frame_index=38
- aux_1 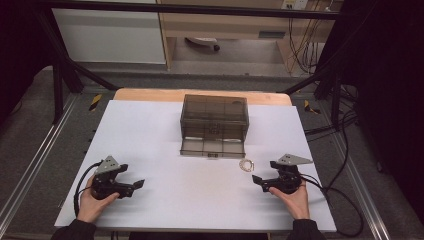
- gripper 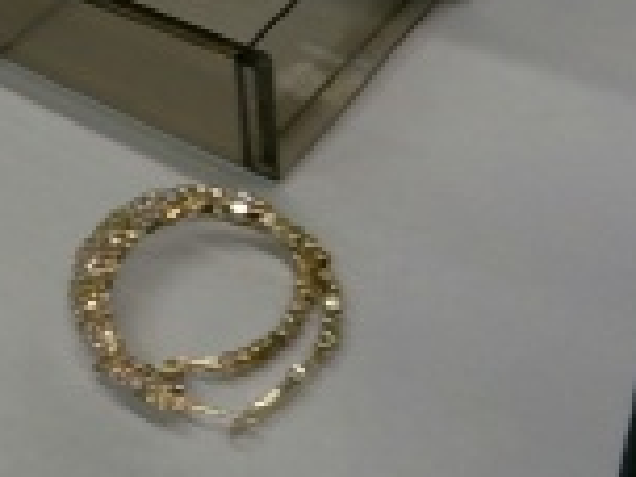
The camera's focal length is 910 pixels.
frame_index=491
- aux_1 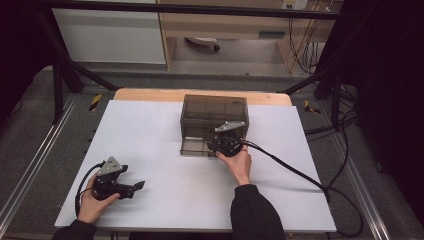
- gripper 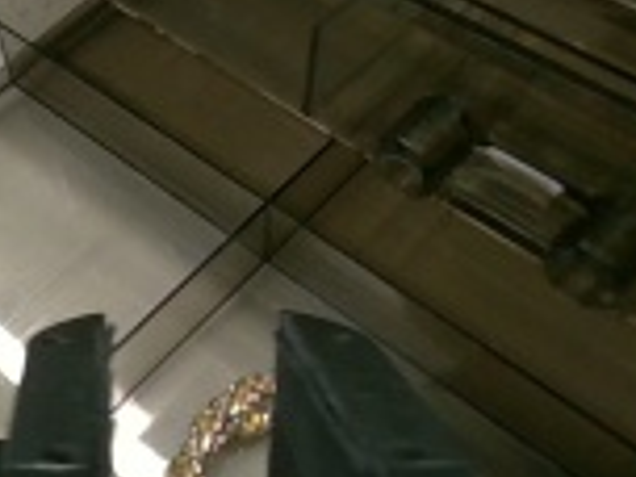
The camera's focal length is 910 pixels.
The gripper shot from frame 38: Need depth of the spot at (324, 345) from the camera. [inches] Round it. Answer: around 6in
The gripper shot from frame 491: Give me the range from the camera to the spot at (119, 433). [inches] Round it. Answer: around 6in
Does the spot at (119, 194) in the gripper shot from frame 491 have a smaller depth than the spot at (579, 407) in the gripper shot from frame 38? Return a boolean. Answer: false
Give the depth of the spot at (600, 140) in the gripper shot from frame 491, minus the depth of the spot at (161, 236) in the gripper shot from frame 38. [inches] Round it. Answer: -2in
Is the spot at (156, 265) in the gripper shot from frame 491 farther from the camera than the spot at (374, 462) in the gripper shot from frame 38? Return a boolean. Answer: true
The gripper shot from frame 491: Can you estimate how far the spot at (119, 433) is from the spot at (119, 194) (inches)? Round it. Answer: around 2in
